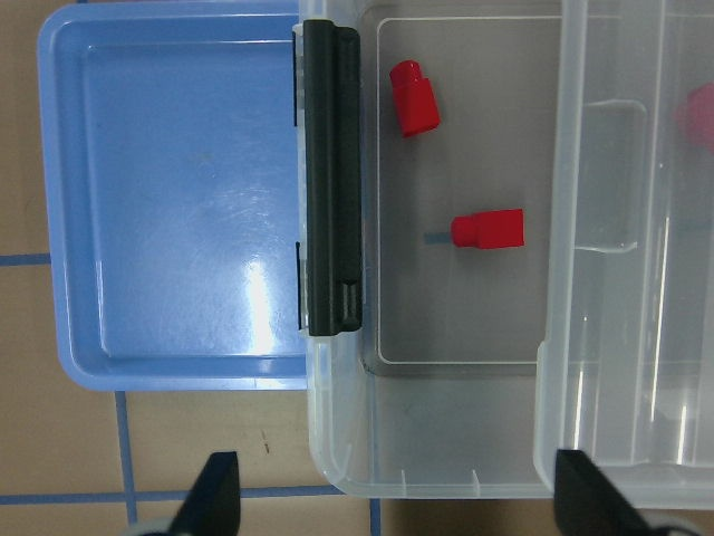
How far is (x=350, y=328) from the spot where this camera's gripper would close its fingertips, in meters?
0.15

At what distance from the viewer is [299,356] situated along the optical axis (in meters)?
0.49

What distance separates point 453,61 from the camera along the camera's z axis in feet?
1.49

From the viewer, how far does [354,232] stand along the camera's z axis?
30.6 cm

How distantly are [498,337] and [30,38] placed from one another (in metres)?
0.51

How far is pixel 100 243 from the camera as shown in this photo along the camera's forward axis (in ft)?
1.57

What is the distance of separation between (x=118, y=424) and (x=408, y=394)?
0.28 metres

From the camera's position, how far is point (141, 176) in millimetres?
471

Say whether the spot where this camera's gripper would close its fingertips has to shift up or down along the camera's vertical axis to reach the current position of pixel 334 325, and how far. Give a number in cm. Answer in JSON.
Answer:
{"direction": "up", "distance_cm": 2.5}

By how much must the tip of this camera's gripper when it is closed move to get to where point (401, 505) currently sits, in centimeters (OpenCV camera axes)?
(2.6, 17.1, 33.7)

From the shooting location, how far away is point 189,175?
1.542 ft

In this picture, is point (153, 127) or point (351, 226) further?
point (153, 127)

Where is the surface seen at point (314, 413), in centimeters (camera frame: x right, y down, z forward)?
(-2.9, 8.9, 31.3)

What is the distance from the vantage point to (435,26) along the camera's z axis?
45.2 centimetres

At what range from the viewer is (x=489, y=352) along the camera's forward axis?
0.48 m

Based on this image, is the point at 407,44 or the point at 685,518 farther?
the point at 685,518

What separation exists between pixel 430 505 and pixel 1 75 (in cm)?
56.4

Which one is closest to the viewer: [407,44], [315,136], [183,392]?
[315,136]

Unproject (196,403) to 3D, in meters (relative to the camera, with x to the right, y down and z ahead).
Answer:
(-0.157, 0.129, 0.491)

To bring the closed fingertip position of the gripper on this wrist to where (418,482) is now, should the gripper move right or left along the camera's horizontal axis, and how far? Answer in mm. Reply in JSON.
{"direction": "right", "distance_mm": 23}

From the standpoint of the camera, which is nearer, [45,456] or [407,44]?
[407,44]

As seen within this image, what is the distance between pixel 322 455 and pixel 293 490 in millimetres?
215

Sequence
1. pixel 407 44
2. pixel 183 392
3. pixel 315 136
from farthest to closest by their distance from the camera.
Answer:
pixel 183 392, pixel 407 44, pixel 315 136

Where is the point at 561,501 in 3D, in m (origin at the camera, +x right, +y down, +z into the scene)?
(0.055, 0.064, 0.141)

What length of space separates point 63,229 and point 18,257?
6.7 cm

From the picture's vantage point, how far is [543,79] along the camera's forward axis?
17.89 inches

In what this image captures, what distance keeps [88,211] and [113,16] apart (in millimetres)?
171
